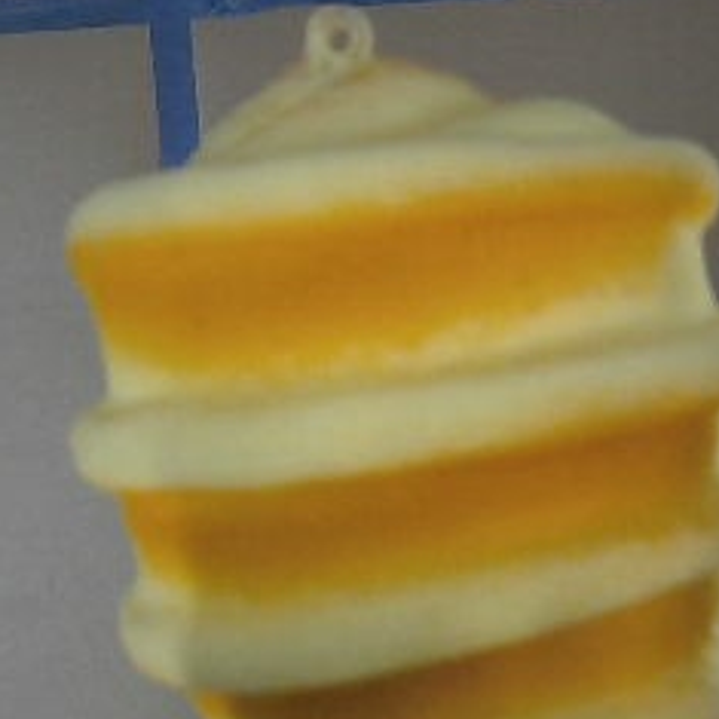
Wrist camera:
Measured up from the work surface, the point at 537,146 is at twenty-three centimetres.
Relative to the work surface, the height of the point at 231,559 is twenty-four centimetres.
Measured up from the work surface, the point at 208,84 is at zero centimetres.
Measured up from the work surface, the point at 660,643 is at twenty-four centimetres.
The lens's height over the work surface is thirty-five centimetres.
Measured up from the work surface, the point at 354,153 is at twenty-four centimetres.
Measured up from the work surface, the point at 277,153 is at twenty-three centimetres.
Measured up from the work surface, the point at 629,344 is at twenty-four centimetres.
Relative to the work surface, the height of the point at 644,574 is twenty-four centimetres.
